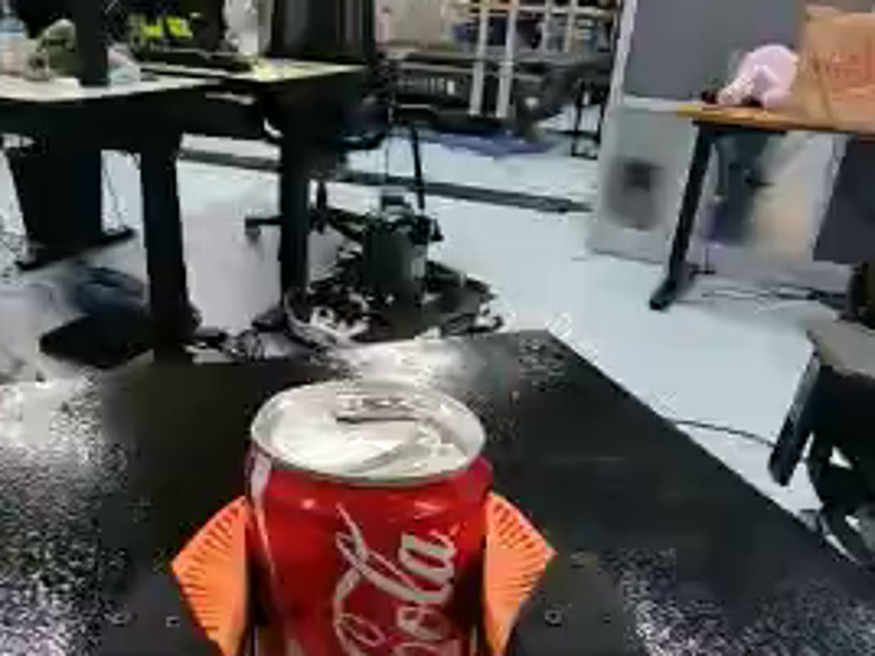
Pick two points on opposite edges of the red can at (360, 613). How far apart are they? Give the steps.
Physical size ~ 4.4 cm
Endpoints: (266, 613), (458, 613)
Apparent size = 458 - 266 = 192 px
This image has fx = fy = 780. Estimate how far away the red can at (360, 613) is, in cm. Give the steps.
Depth = focal length * physical size / apparent size = 780 * 4.4 / 192 = 17.9 cm
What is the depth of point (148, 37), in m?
2.223
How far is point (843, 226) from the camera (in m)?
3.071
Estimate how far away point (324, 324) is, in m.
2.370
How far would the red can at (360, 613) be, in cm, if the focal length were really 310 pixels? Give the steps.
Depth = focal length * physical size / apparent size = 310 * 4.4 / 192 = 7.1 cm
